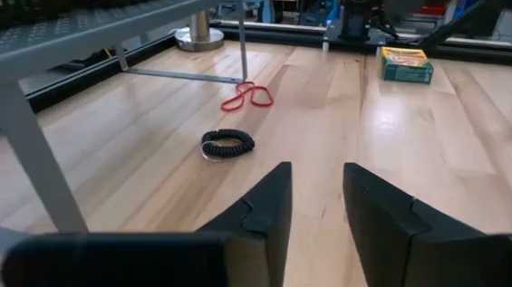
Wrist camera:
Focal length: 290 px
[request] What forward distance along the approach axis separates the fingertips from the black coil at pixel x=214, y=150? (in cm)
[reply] Looks like 16.5 cm.
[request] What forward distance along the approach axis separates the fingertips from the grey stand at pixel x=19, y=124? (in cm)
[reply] Looks like 3.6 cm.
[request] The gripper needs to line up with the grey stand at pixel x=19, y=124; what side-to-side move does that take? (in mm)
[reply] From here, 143 mm left.
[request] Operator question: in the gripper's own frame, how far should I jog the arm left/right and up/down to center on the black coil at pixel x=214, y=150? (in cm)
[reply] You'd move 8.7 cm left and 6.5 cm down.
